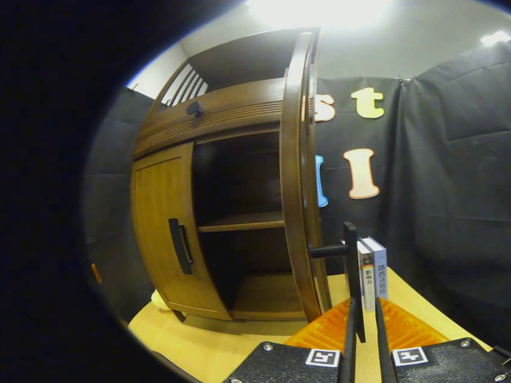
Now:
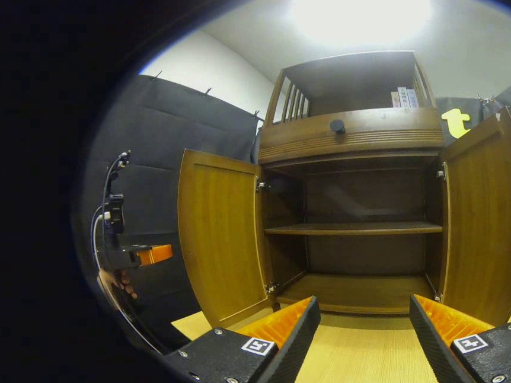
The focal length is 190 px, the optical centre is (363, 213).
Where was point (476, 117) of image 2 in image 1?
[391, 96]
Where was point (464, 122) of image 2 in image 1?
[375, 101]
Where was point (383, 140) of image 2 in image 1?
[236, 117]
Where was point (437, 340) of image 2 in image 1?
on the gripper
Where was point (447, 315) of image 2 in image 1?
on the gripper
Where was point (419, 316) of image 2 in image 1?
on the gripper
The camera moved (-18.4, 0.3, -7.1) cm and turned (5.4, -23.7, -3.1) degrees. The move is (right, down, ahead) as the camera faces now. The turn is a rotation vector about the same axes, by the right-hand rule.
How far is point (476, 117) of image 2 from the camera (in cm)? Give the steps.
In image 1: (391, 96)
Lens distortion: too large to triangulate
Estimated depth ≈ 123.3 cm
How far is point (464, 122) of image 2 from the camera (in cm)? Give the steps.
In image 1: (375, 101)
Lens distortion: too large to triangulate
Estimated depth ≈ 128.9 cm
